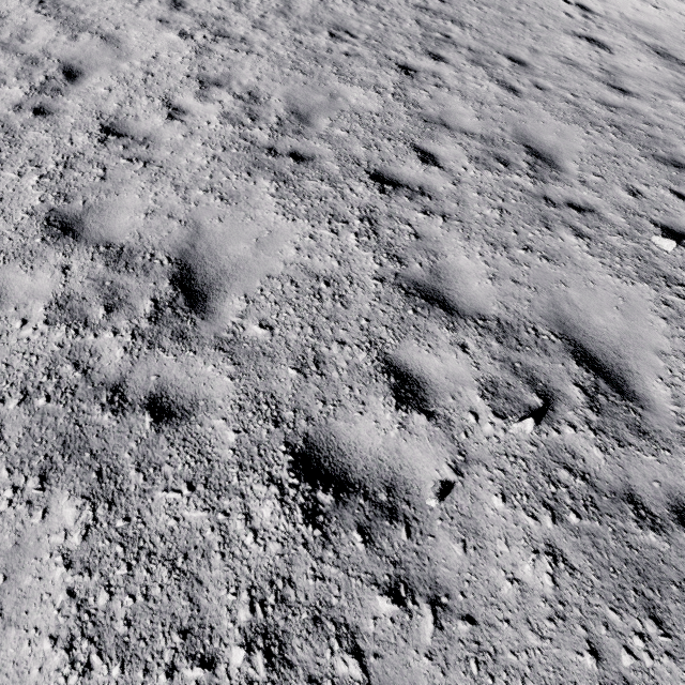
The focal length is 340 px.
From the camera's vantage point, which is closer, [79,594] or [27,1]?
[79,594]

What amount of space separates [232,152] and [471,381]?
464 centimetres

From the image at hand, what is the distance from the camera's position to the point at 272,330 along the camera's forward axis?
10.8 ft

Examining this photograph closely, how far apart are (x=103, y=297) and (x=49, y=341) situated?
0.61m

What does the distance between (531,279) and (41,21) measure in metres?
10.6

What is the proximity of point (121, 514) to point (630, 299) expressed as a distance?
17.3ft

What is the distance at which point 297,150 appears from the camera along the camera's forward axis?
5219 mm

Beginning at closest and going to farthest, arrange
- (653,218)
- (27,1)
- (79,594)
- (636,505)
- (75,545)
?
1. (79,594)
2. (75,545)
3. (636,505)
4. (653,218)
5. (27,1)

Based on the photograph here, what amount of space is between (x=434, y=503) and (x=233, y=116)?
20.8 feet

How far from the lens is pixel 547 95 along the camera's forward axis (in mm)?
6996

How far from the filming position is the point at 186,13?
7.86m

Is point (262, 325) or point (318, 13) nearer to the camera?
point (262, 325)

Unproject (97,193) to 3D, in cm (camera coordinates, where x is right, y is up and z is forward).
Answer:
(-305, 186, 428)

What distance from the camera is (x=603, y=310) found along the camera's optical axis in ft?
12.3

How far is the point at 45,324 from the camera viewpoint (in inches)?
123

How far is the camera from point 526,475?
2.63 meters

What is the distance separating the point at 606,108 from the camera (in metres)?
6.90

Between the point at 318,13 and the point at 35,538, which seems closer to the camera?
the point at 35,538

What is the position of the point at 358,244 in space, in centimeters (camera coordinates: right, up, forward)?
(18, 117, 408)

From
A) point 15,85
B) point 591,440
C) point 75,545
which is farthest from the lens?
point 15,85

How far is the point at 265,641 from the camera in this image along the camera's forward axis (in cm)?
195

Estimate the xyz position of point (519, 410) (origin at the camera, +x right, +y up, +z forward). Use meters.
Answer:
(1.54, -0.59, 2.97)

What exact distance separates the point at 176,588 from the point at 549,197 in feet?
20.3
